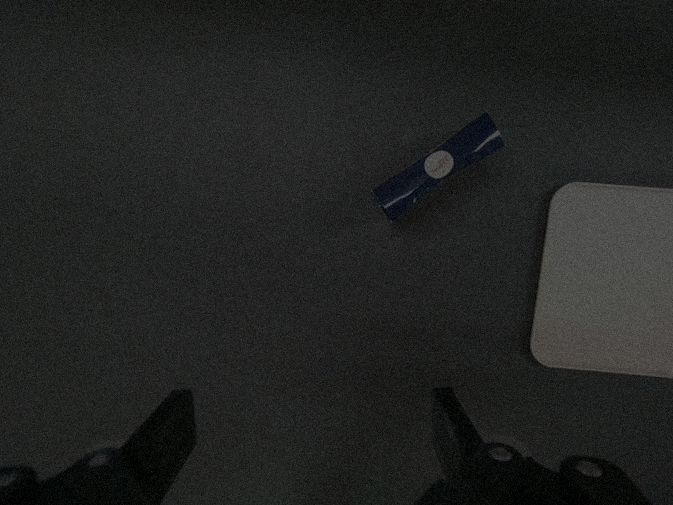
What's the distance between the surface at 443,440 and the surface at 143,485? 8.7 cm
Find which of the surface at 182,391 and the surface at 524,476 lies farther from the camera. The surface at 182,391
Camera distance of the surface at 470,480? 9.0 cm
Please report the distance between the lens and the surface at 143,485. 9.5 cm
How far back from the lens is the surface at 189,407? 14.6 cm
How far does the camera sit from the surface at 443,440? 13.0 cm
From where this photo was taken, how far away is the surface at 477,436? 11.4 cm
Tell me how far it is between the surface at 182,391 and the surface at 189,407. 0.6 cm
